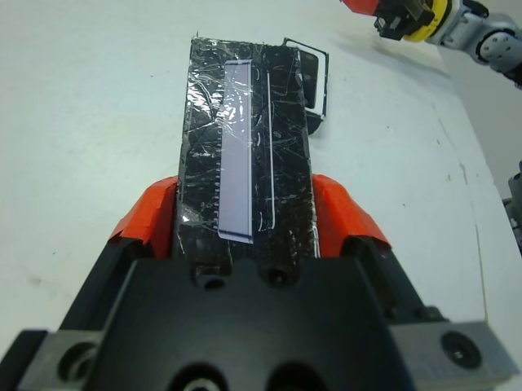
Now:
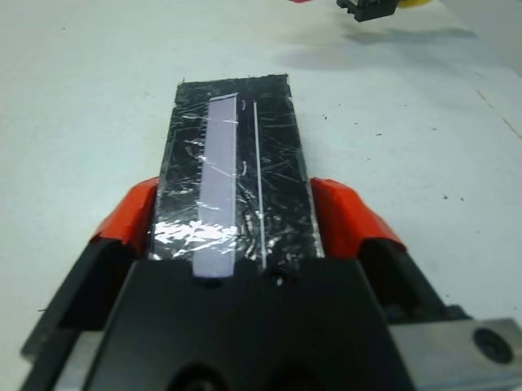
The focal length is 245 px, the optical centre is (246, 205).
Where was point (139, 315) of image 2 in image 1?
on the gripper
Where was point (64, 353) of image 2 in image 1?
on the gripper
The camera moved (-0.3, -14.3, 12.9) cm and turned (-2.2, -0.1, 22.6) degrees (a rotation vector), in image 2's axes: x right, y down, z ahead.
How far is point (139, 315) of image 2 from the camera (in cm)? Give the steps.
Match in image 1: it moves with the camera, so can't triangulate
Depth by eye ≈ 5.0 cm
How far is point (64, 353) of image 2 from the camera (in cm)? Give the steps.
Match in image 1: it moves with the camera, so can't triangulate
Depth by eye ≈ 4.9 cm
